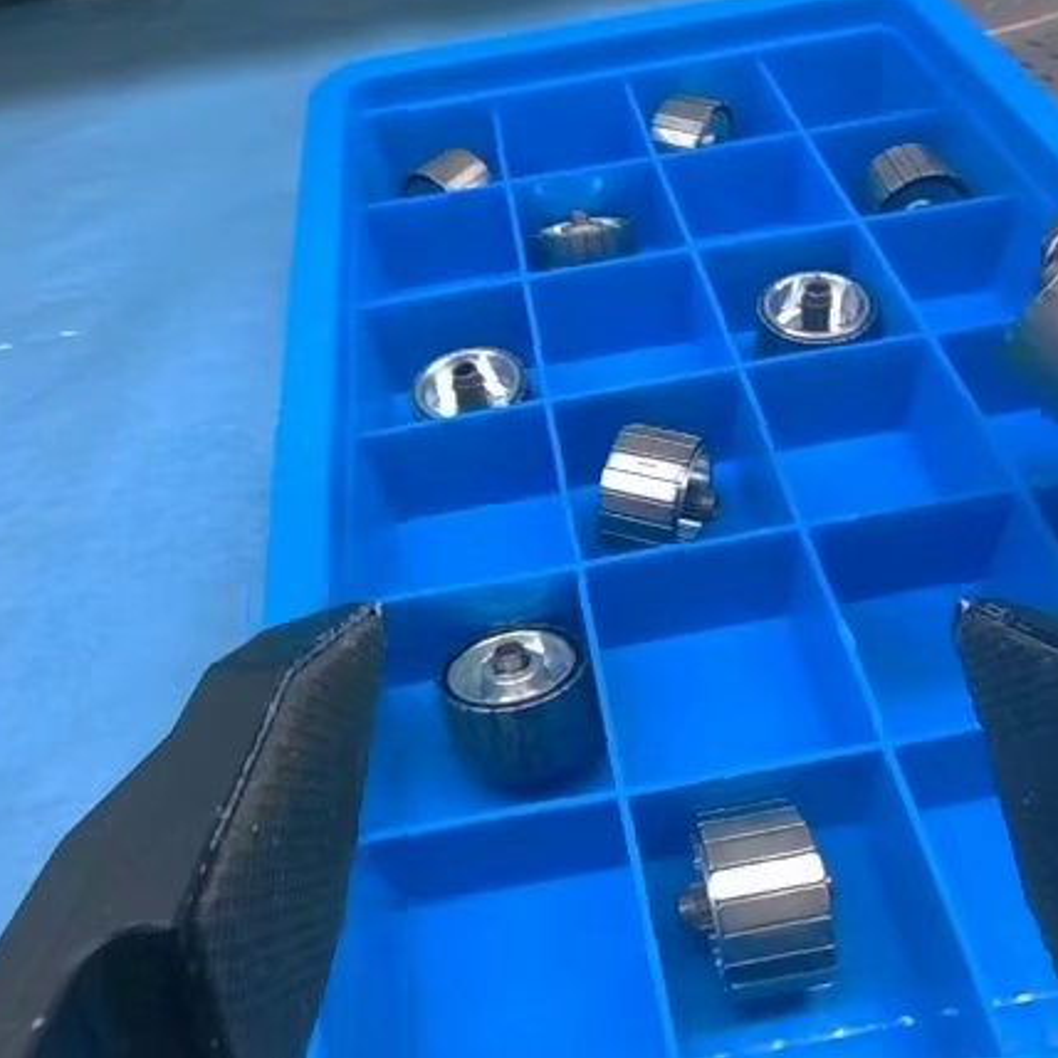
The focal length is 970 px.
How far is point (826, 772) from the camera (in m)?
0.19
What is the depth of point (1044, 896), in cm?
8.6
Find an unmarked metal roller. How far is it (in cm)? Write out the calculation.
Pixel: (525, 727)
Edges: (501, 631), (540, 785)
Size in pixels = √((540 - 501)² + (785 - 631)²) = 159 px
Real size ≈ 3.5 cm
Distance from the camera = focal length · real size / size in pixels = 970 · 3.5 / 159 = 21.4 cm
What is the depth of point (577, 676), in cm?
21.1
